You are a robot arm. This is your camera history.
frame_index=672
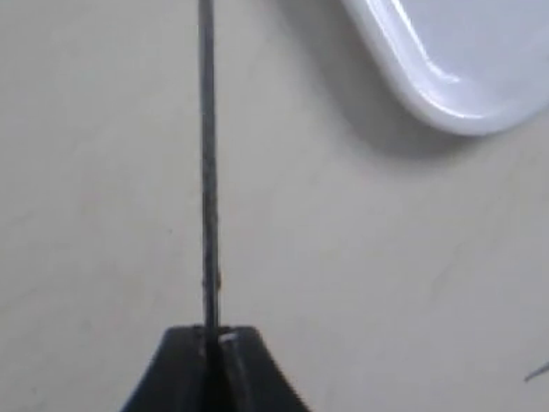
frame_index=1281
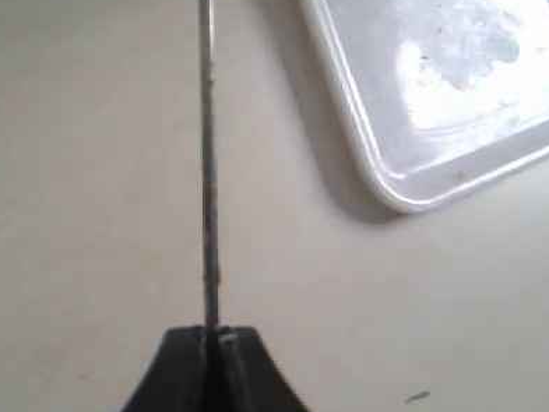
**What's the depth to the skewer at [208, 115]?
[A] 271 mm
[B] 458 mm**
[A] 271 mm

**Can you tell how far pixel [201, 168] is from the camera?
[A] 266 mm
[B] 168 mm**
[A] 266 mm

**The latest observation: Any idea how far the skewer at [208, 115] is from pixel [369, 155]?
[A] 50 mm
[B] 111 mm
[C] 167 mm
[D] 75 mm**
[D] 75 mm

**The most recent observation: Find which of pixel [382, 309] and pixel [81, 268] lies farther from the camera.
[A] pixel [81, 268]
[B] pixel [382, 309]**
[B] pixel [382, 309]

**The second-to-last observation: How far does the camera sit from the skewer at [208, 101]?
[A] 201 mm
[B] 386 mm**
[A] 201 mm

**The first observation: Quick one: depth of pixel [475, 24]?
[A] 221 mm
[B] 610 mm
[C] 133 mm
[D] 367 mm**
[A] 221 mm

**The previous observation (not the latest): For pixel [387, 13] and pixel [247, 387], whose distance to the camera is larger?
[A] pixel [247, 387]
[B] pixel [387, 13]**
[B] pixel [387, 13]

